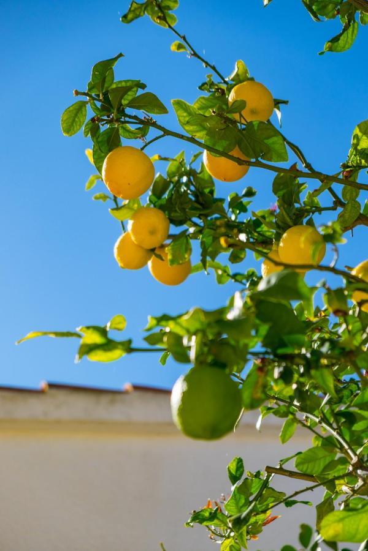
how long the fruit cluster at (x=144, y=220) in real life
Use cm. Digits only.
17.2
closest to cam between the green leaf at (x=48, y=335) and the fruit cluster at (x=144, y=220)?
green leaf
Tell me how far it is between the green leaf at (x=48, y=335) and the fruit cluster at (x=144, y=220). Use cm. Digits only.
29.4
